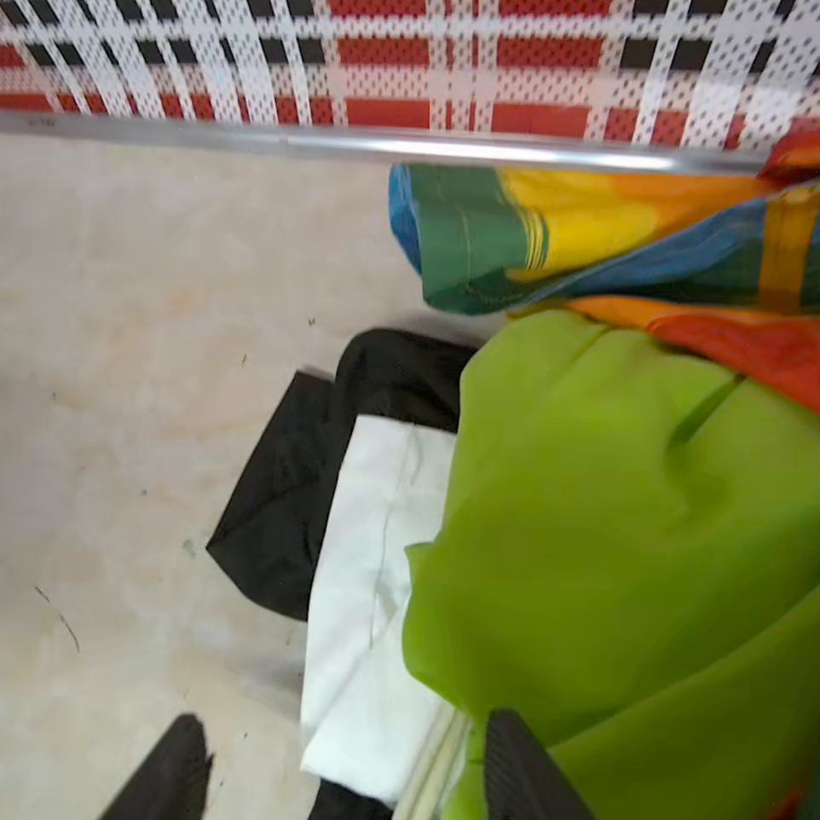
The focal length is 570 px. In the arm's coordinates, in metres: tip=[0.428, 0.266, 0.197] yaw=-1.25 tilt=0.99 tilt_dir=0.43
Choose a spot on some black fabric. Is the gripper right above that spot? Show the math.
Black fabric: pixel (349, 815)
Where the gripper would land: (404, 760)
Error right in the image ≈ -0.023 m
Error up in the image ≈ -0.016 m
Image right, in the arm's axes = (cos(yaw), sin(yaw)) = (cos(-1.25), sin(-1.25)) = (0.315, -0.949)
Image up, in the arm's axes = (-sin(yaw), cos(yaw)) = (0.949, 0.315)
Move = error right · image right + error up · image up = -0.023 · (0.315, -0.949) + (-0.016) · (0.949, 0.315) = (-0.022, 0.017) m
New position = tip + move = (0.428, 0.266) + (-0.022, 0.017) = (0.406, 0.283) m
Length of the move = √((-0.022)² + 0.017²) = 0.028 m
Lined up (within 0.02 m)? 0.028 ≥ 0.02, so no
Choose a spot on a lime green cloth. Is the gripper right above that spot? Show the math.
Lime green cloth: pixel (644, 567)
Where the gripper would land: (404, 760)
Error right in the image ≈ 0.069 m
Error up in the image ≈ 0.038 m
Image right, in the arm's axes = (cos(yaw), sin(yaw)) = (cos(-1.25), sin(-1.25)) = (0.315, -0.949)
Image up, in the arm's axes = (-sin(yaw), cos(yaw)) = (0.949, 0.315)
Move = error right · image right + error up · image up = 0.069 · (0.315, -0.949) + 0.038 · (0.949, 0.315) = (0.058, -0.054) m
New position = tip + move = (0.428, 0.266) + (0.058, -0.054) = (0.486, 0.212) m
Length of the move = √(0.058² + (-0.054)²) = 0.079 m
Lined up (within 0.02 m)? 0.079 ≥ 0.02, so no
